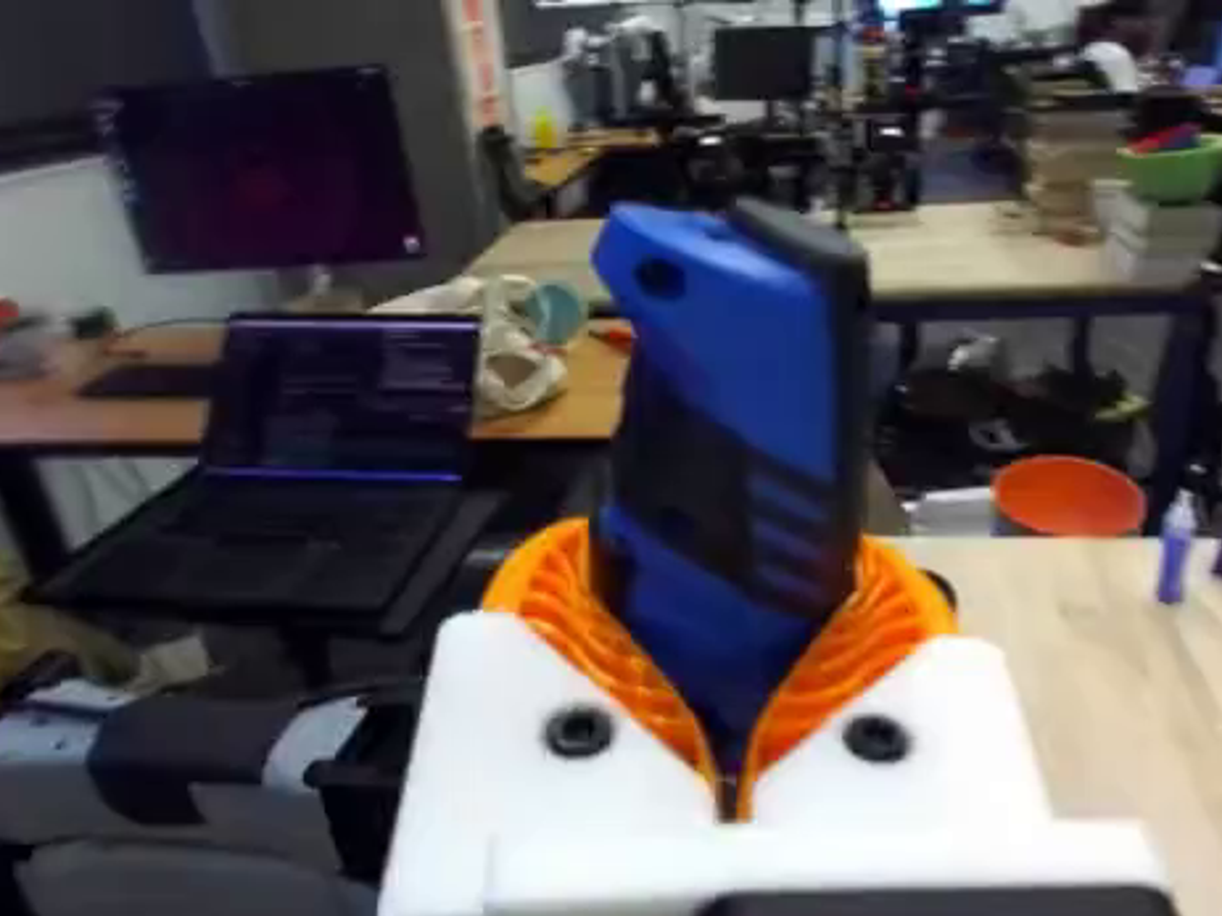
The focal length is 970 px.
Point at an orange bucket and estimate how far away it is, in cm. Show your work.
Pixel: (1067, 497)
Endpoints: (996, 495), (1143, 499)
Apparent size = √((1143 - 996)² + (499 - 495)²) = 147 px
True size ≈ 15.0 cm
Depth = focal length × true size / apparent size = 970 × 15.0 / 147 = 99.0 cm
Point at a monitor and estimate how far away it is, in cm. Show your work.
Pixel: (257, 159)
Endpoints: (250, 78), (266, 268)
Apparent size = √((266 - 250)² + (268 - 78)²) = 191 px
True size ≈ 34.2 cm
Depth = focal length × true size / apparent size = 970 × 34.2 / 191 = 173.7 cm
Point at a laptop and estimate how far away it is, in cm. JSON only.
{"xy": [304, 516], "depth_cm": 98.3}
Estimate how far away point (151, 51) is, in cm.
263.9
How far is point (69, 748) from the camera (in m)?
0.427
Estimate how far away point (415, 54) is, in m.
2.808
